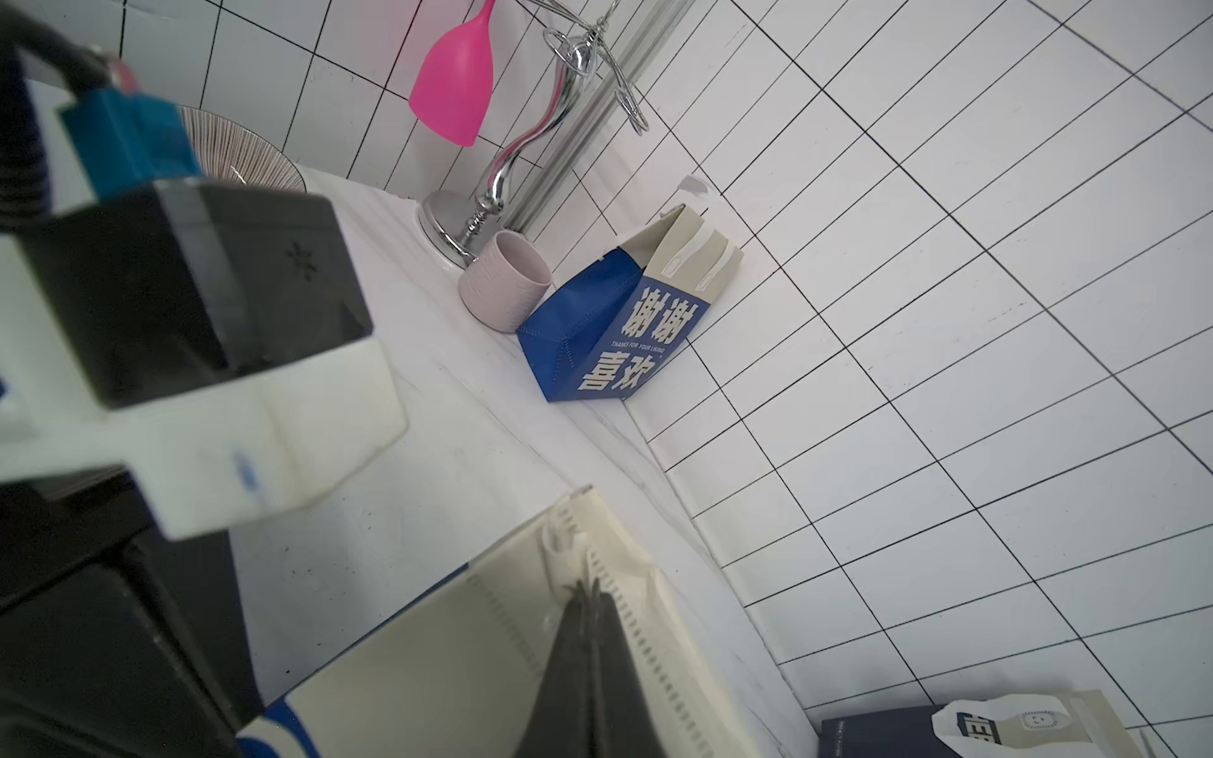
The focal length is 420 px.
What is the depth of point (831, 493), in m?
0.558
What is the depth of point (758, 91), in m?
0.588
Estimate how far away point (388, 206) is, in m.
0.569
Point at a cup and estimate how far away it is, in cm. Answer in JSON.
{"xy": [507, 277], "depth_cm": 52.4}
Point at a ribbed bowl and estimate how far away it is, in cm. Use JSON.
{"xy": [237, 156], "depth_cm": 38.9}
